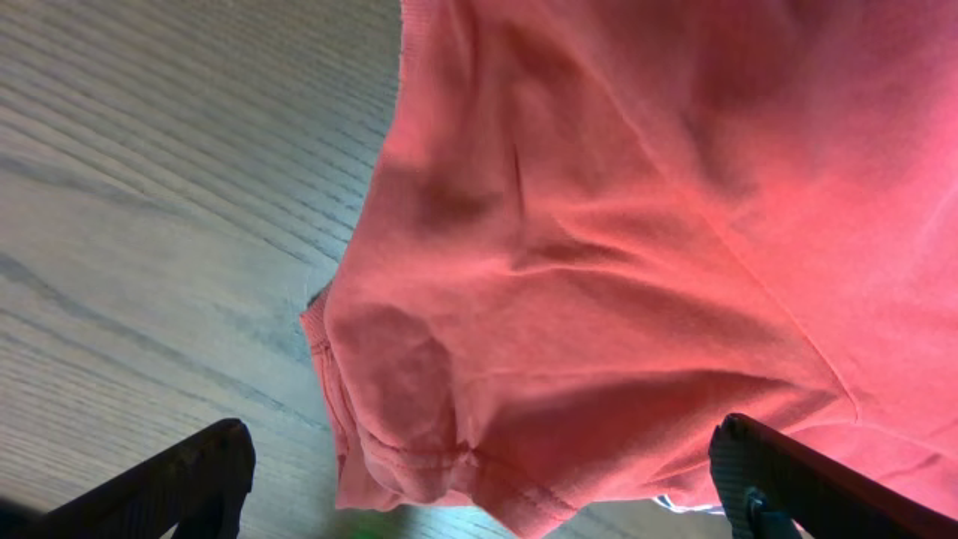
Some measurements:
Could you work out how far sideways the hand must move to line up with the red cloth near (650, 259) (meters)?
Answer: 0.061 right
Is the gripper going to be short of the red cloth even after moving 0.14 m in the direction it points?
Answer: No
